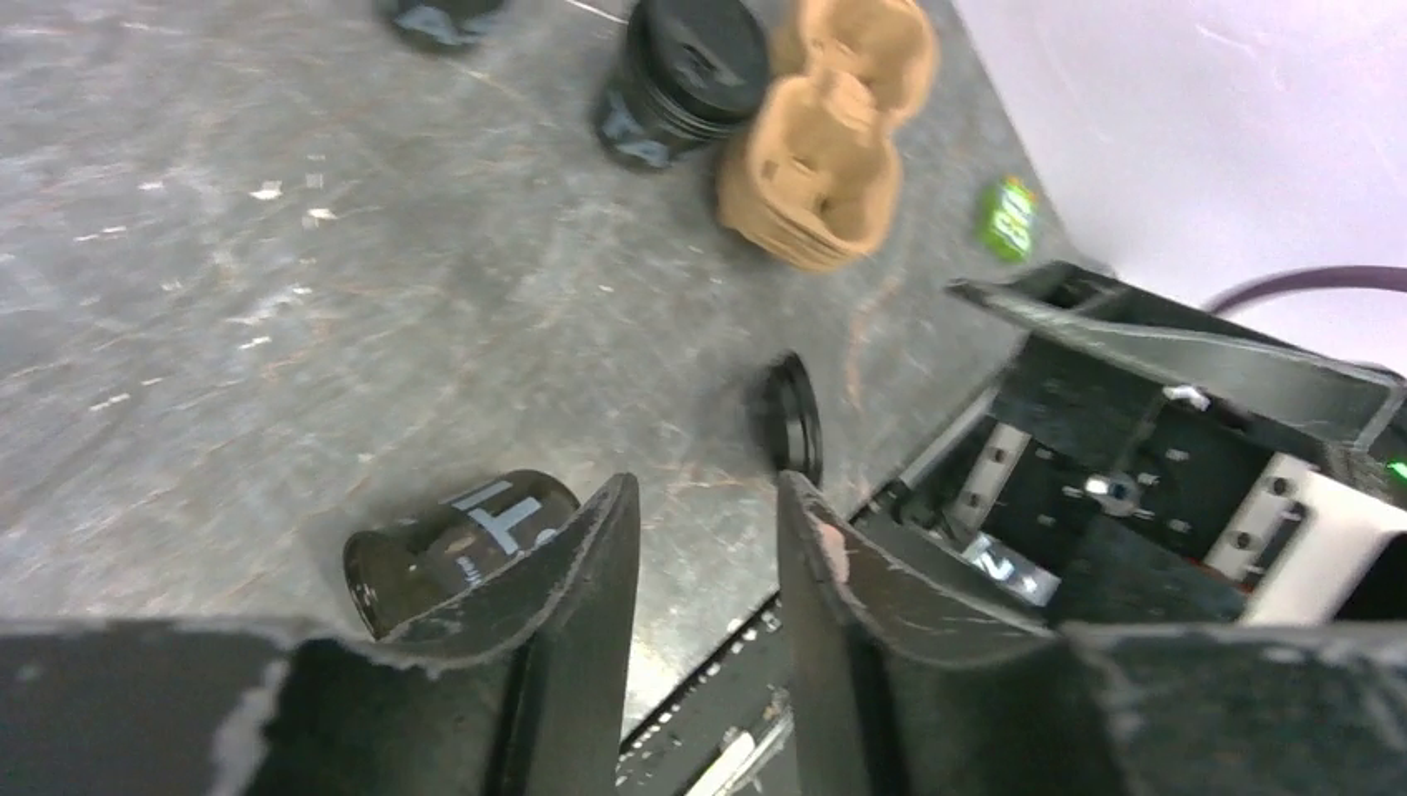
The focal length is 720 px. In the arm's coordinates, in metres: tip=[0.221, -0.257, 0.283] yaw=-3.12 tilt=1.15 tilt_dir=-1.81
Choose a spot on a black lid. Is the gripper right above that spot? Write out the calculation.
Black lid: at (696, 58)
Where the gripper would land: (487, 519)
Gap right in the picture ≈ 0.084 m
Gap up in the picture ≈ 0.237 m
Picture right, in the arm's axes = (cos(yaw), sin(yaw)) = (cos(-3.12), sin(-3.12)) = (-1.000, -0.022)
Picture up, in the arm's axes = (-sin(yaw), cos(yaw)) = (0.022, -1.000)
Move = gap right * picture right + gap up * picture up = 0.084 * (-1.000, -0.022) + 0.237 * (0.022, -1.000) = (-0.079, -0.239) m
Target = tip + move = (0.221, -0.257) + (-0.079, -0.239) = (0.142, -0.496) m
Length of the move = sqrt((-0.079)^2 + (-0.239)^2) = 0.252 m
Lined up (within 0.02 m)? 0.252 >= 0.02, so no
